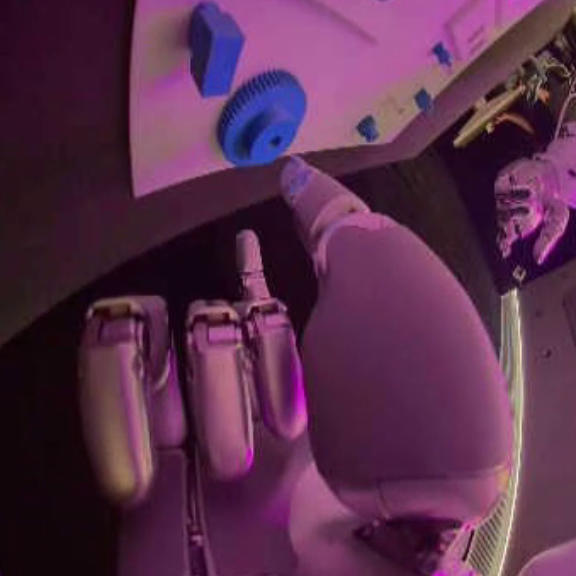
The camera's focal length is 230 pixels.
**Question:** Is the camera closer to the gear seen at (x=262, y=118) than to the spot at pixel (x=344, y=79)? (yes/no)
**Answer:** yes

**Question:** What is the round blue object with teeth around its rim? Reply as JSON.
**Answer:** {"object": "gear"}

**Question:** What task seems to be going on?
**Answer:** Handling blue parts on a table

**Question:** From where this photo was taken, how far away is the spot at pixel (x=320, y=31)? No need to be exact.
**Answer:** about 91 mm

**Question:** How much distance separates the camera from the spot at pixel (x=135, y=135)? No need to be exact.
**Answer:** about 89 mm

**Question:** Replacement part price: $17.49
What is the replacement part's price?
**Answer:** $17.49

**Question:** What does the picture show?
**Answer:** A robotic hand is near a pale surface holding several blue parts, with another robotic hand off to the right, all under purple-pink light.

